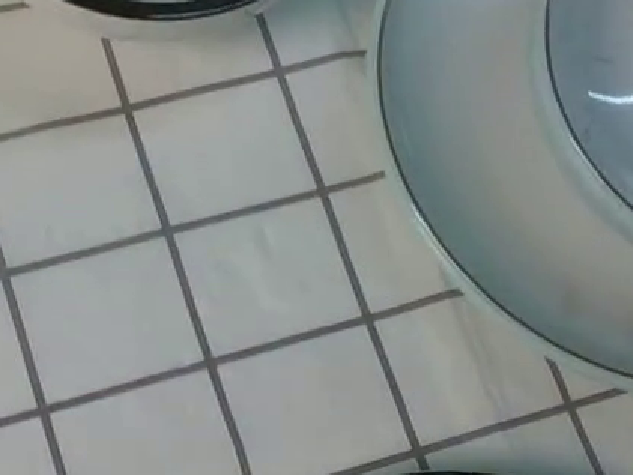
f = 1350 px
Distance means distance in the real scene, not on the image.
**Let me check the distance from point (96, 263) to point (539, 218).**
129 mm

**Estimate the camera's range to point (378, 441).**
377 mm

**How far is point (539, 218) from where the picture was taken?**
401 mm

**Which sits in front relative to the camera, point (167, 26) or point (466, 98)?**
point (167, 26)

